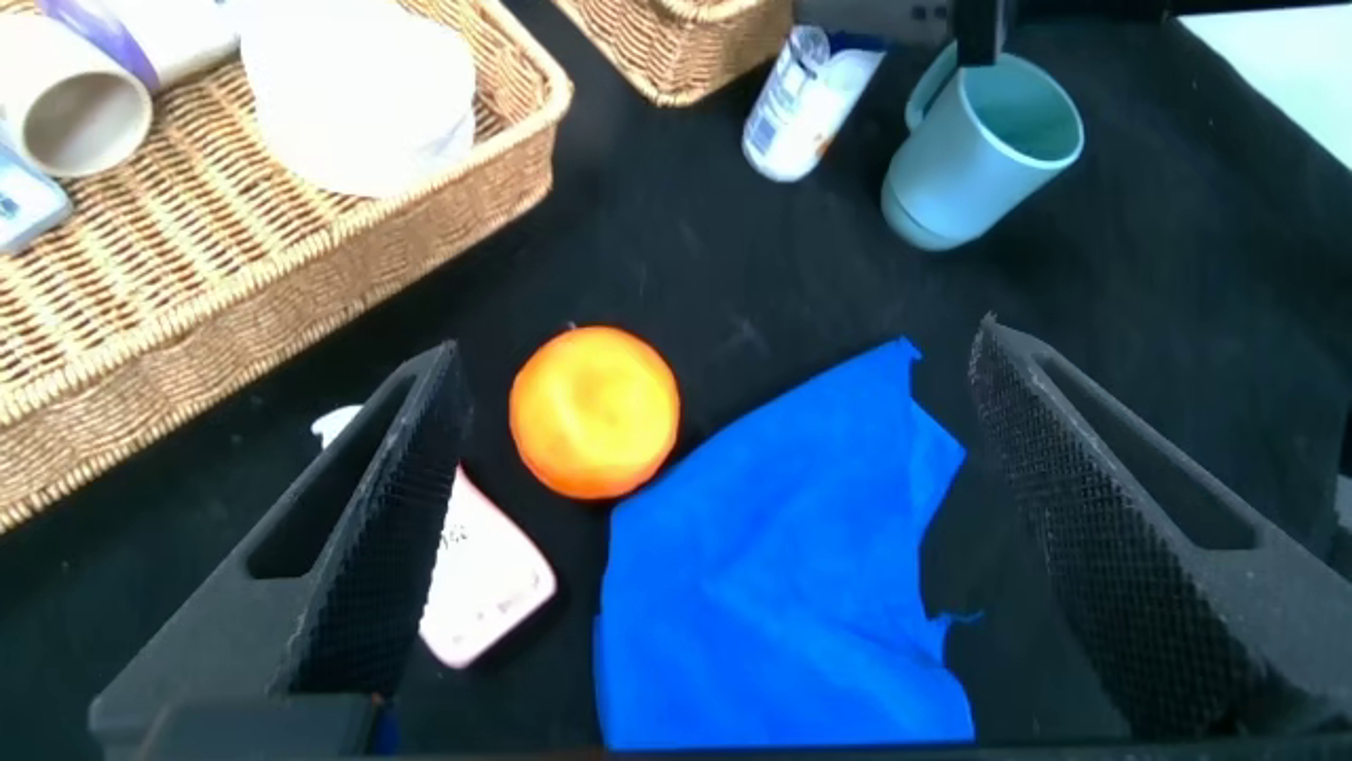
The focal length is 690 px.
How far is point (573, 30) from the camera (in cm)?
42.9
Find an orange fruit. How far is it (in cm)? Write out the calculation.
Pixel: (594, 387)
Edges: (534, 473), (656, 350)
Size in the image = sqrt((656 - 534)**2 + (473 - 350)**2) = 173 px
Physical size ~ 7.4 cm
Depth = focal length * physical size / size in the image = 690 * 7.4 / 173 = 29.5 cm
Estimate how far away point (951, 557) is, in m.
0.35
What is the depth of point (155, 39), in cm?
30.3
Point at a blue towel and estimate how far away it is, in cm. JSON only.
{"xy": [772, 641], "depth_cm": 27.9}
